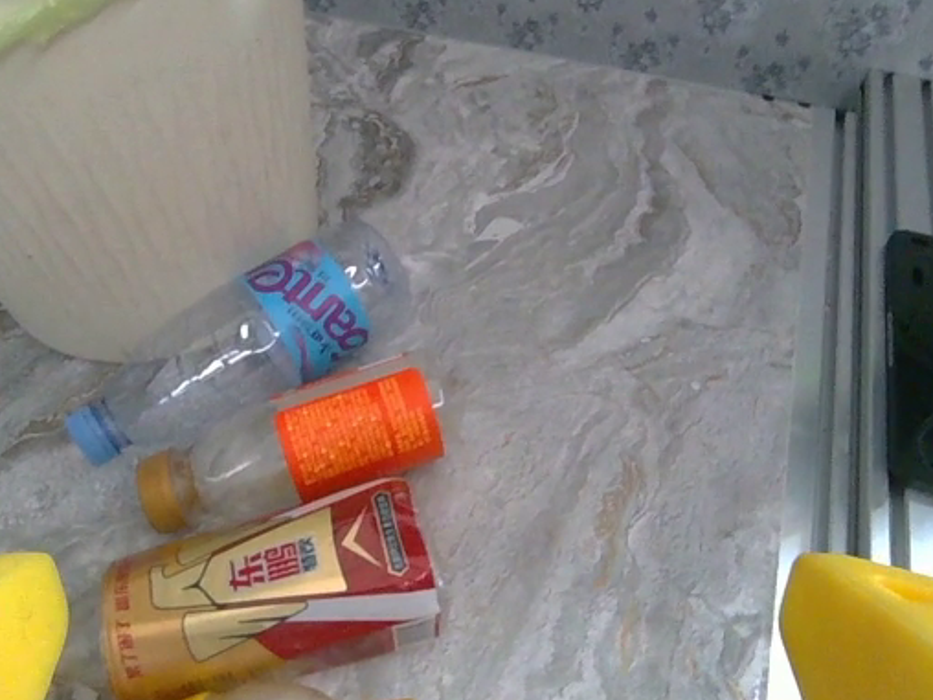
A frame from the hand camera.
Sideways distance, fingertips to the orange-label bottle @ (368, 432)?
25mm to the left
how much further does the gripper need to advance to be level with the orange-label bottle @ (368, 432)
222mm
